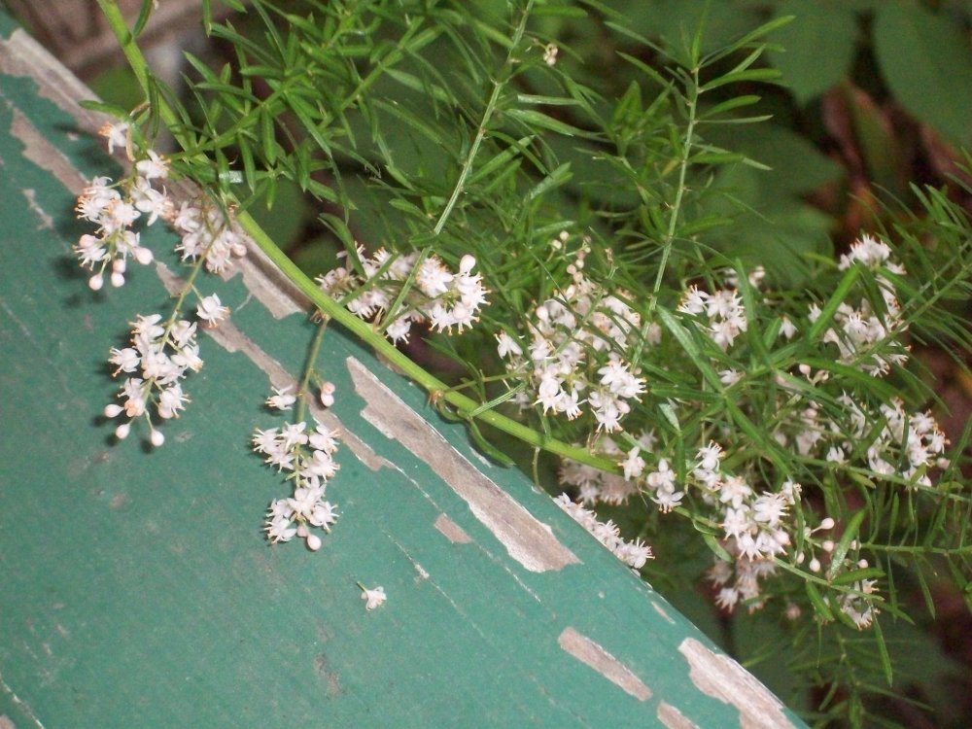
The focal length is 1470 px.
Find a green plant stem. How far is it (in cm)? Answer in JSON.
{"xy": [309, 370], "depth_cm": 45.0}
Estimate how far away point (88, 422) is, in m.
0.467
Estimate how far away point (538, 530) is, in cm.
45.8
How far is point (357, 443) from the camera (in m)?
0.463
